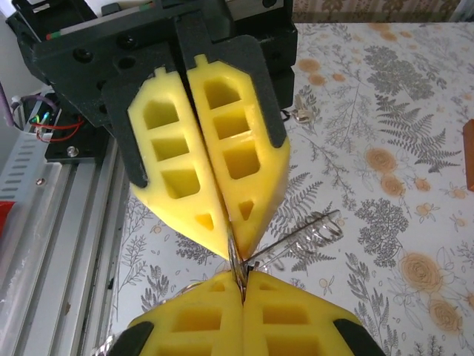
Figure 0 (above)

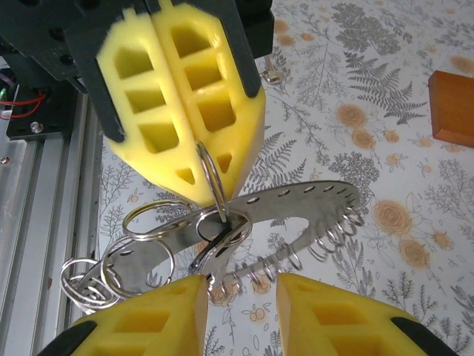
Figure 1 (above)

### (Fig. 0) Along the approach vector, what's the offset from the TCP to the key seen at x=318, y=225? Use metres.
about 0.199 meters

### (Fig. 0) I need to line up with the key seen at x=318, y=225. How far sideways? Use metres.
0.088 meters right

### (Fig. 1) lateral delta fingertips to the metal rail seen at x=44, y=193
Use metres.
0.209 meters left

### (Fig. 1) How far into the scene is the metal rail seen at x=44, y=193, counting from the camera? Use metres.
about 0.309 meters

